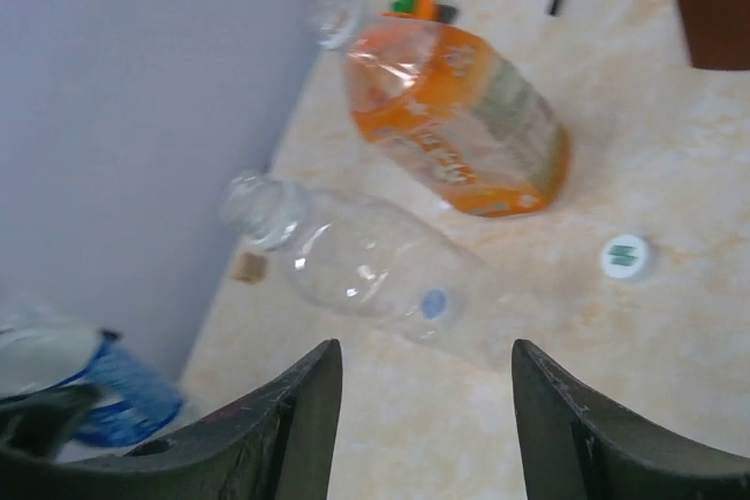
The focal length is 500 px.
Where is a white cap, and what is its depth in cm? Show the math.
Pixel: (626, 254)
Edge pixels: (603, 246), (646, 267)
Span in pixels = sqrt((646 - 603)**2 + (267 - 246)**2) = 48 px
Real span ~ 2.9 cm
Distance = focal length * real span / span in pixels = 500 * 2.9 / 48 = 30.2 cm
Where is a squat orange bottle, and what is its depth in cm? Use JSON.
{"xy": [449, 110], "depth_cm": 27.5}
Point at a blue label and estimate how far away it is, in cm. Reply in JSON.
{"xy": [120, 423], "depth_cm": 26.2}
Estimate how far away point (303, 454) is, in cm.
10.1
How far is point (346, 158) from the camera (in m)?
0.605
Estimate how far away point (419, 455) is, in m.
0.364
